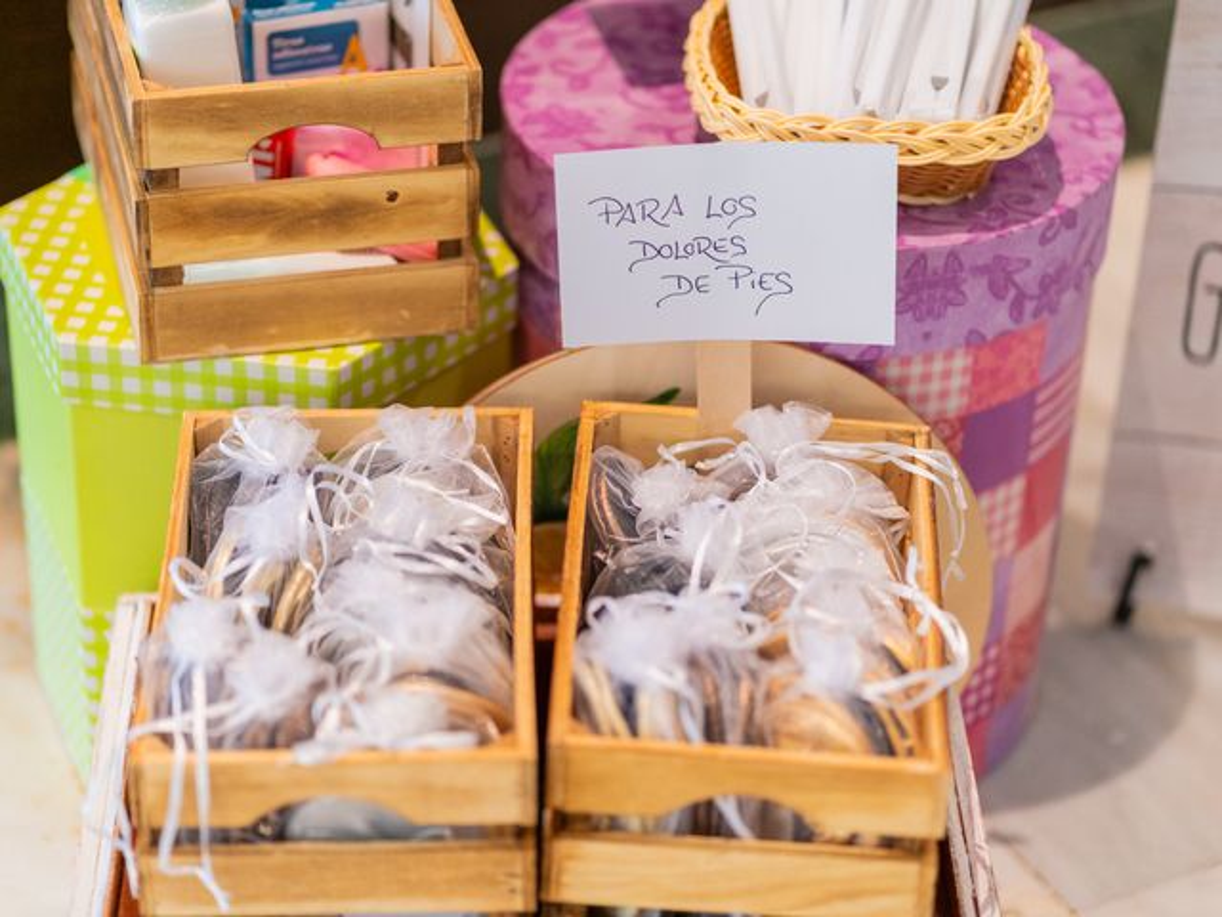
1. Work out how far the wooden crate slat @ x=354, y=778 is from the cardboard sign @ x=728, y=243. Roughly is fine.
Between the wooden crate slat @ x=354, y=778 and the cardboard sign @ x=728, y=243, the distance is 0.4 metres.
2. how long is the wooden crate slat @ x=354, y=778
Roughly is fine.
The span of the wooden crate slat @ x=354, y=778 along its longest direction is 0.2 metres.
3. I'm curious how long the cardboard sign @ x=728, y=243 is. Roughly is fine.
The longest measurement of the cardboard sign @ x=728, y=243 is around 0.2 metres.
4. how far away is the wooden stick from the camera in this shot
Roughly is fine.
The distance between the lens and the wooden stick is 1.5 metres.
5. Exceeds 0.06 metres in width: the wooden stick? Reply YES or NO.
NO
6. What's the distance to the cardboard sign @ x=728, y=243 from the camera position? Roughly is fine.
The cardboard sign @ x=728, y=243 appears at a camera distance of 1.5 metres.
